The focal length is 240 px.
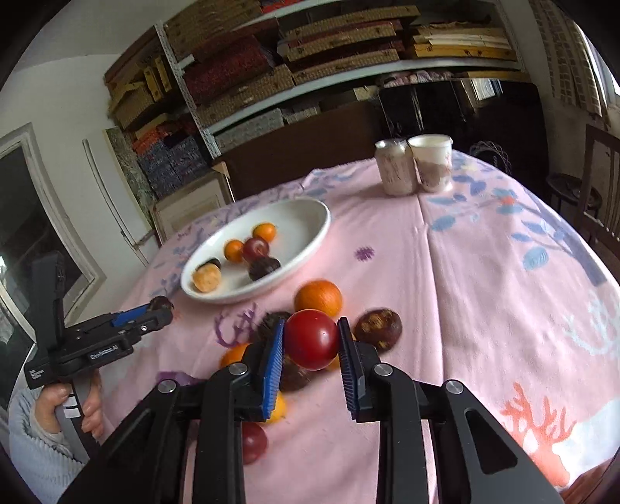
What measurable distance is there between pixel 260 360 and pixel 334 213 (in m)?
0.347

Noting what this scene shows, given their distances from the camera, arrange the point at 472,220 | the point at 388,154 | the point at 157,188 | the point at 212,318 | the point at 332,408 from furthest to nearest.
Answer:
the point at 157,188 > the point at 388,154 > the point at 212,318 > the point at 472,220 > the point at 332,408

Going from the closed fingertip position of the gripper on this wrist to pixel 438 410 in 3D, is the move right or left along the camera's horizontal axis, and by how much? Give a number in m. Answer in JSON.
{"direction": "right", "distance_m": 0.040}

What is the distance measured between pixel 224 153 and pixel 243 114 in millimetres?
242

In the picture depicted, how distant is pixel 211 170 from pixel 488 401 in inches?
54.77

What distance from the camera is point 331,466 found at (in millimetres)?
120

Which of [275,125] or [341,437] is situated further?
[275,125]

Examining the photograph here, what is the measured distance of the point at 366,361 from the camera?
8.4cm

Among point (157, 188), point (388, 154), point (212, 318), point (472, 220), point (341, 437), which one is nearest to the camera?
point (341, 437)

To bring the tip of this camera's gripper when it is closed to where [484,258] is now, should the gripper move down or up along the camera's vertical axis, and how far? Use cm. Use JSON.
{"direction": "up", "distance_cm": 4.3}

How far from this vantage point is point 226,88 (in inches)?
34.73

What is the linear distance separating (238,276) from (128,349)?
212 millimetres

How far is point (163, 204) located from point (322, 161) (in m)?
1.015

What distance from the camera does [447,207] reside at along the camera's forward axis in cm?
29.5

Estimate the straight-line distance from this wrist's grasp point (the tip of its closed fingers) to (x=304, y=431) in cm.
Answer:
9.3

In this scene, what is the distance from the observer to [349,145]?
1.040 meters

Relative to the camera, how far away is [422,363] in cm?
15.9

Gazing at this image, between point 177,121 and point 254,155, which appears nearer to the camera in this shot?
point 254,155

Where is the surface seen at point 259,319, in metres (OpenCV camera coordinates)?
(-0.060, 0.063, 0.264)

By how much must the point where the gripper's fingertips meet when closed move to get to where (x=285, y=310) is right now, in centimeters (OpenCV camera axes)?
(-3.0, 1.5, 13.2)

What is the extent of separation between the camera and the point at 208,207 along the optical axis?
4.070 ft

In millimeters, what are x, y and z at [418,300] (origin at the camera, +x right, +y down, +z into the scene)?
(101, 34, 208)

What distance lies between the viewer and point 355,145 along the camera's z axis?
3.392 ft

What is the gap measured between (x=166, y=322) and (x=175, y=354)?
0.297ft

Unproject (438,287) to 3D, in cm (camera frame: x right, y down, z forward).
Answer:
(12.3, 2.2, 20.9)

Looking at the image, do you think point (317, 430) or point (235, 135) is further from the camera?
point (235, 135)

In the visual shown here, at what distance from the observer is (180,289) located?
0.388 meters
